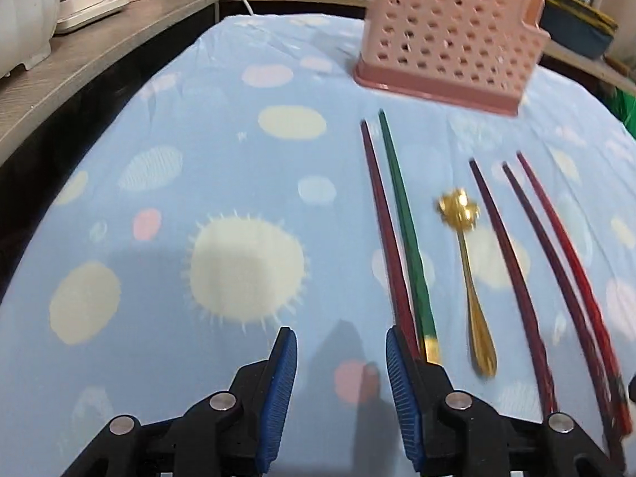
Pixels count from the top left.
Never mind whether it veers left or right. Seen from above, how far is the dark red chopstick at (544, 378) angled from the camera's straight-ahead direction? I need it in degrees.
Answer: 21
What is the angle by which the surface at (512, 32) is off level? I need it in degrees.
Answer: 88
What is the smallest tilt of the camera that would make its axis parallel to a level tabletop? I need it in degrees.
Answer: 51
